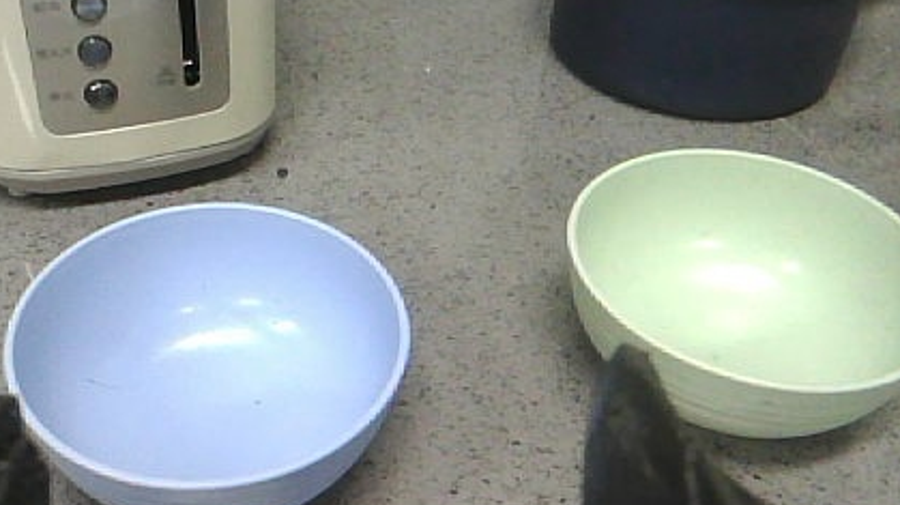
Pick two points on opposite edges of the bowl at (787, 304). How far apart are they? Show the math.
Physical span ≈ 13.3 cm
Edges: (605, 171), (892, 394)
Span in pixels = sqrt((892 - 605)^2 + (394 - 171)^2) = 363 px
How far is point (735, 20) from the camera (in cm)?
51.9
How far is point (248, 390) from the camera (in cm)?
39.7
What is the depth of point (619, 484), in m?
0.10
